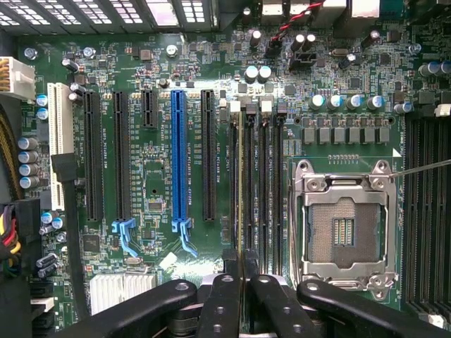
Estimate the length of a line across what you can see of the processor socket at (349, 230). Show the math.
Physical span: about 7.6 cm
Endpoints: (290, 230), (395, 230)
Apparent span = 395 - 290 = 105 px
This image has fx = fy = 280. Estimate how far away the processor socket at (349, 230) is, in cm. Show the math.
Distance from the camera = focal length * physical span / apparent span = 280 * 7.6 / 105 = 20.3 cm
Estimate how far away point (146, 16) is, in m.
0.173
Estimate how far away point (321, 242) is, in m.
0.197
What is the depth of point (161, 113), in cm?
19.7
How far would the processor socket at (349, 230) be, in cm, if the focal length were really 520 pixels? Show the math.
Distance from the camera = focal length * physical span / apparent span = 520 * 7.6 / 105 = 37.6 cm
